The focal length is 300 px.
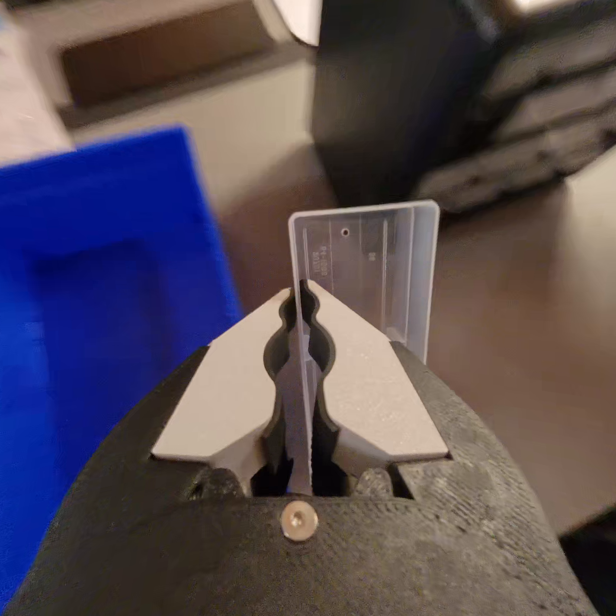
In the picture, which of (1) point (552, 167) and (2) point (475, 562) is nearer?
(2) point (475, 562)

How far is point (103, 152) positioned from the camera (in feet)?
0.716

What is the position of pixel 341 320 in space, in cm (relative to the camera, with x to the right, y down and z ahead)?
(1.1, 0.5, 10.6)

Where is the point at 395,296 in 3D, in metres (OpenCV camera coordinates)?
(0.045, -0.005, 0.158)

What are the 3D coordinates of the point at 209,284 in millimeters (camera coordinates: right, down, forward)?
(-101, -23, 300)

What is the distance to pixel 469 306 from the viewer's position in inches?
12.32

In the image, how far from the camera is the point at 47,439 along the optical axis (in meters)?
0.244

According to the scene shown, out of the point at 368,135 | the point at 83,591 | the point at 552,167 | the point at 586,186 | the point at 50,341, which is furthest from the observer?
the point at 586,186

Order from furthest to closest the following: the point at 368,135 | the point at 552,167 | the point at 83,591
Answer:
the point at 552,167 > the point at 368,135 > the point at 83,591

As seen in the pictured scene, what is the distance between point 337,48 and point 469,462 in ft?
0.889

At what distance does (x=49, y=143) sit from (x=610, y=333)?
0.626 meters

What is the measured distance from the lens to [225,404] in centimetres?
7.4

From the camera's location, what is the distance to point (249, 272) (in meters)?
0.307

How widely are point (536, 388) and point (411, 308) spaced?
23.6cm

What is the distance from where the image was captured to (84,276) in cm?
29.3

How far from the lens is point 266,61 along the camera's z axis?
37.7 cm

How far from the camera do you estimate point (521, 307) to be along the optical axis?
0.316 meters

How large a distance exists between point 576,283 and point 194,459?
40.7 centimetres

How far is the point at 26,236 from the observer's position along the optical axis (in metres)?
0.260

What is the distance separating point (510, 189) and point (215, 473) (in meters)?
0.361

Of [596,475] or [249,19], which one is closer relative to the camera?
[596,475]

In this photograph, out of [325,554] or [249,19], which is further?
[249,19]

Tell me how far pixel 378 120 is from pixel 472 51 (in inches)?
3.18
